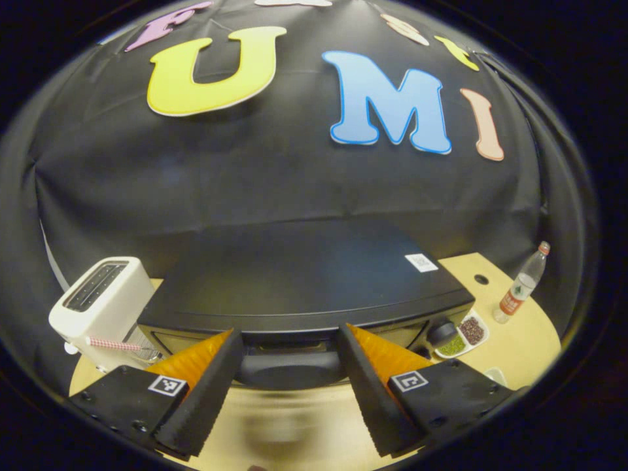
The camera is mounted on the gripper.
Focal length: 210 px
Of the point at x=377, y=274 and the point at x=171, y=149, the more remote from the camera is the point at x=171, y=149.
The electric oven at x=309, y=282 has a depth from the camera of 20 cm.
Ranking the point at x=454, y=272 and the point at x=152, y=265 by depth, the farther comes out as the point at x=454, y=272.
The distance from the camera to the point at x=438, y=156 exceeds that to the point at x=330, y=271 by 23 cm.
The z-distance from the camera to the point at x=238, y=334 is 13 cm.
